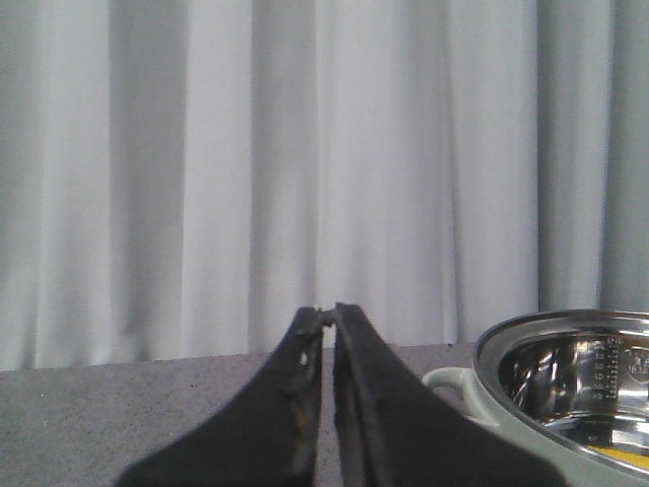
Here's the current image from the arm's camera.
Weighing the spot at pixel (420, 437) against the spot at pixel (601, 266) for camera distance, the nearer is the spot at pixel (420, 437).
The estimated depth of the spot at pixel (429, 112) from the camera is 65 cm.
From the look of it, the spot at pixel (370, 283) is 69 cm from the camera.
distance from the spot at pixel (420, 437) to the spot at pixel (453, 336) is roughly 68 cm
The camera sees the spot at pixel (621, 232) at a depth of 73 cm.
